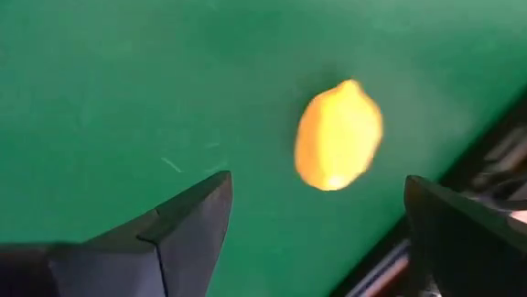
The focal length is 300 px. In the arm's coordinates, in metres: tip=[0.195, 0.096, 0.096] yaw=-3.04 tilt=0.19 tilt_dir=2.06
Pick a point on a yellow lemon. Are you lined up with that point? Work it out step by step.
Yellow lemon: at (340, 124)
Going straight down, the gripper lands at: (299, 82)
Error right in the image ≈ 0.022 m
Error up in the image ≈ -0.013 m
Image right, in the arm's axes = (cos(yaw), sin(yaw)) = (cos(-3.04), sin(-3.04)) = (-0.995, -0.101)
Image up, in the arm's axes = (-sin(yaw), cos(yaw)) = (0.101, -0.995)
Move = error right × image right + error up × image up = 0.022 × (-0.995, -0.101) + (-0.013) × (0.101, -0.995) = (-0.023, 0.011) m
New position = tip + move = (0.195, 0.096) + (-0.023, 0.011) = (0.172, 0.107) m
Distance to move = √((-0.023)² + 0.011²) = 0.025 m
Lined up (within 0.02 m)? 0.025 ≥ 0.02, so no
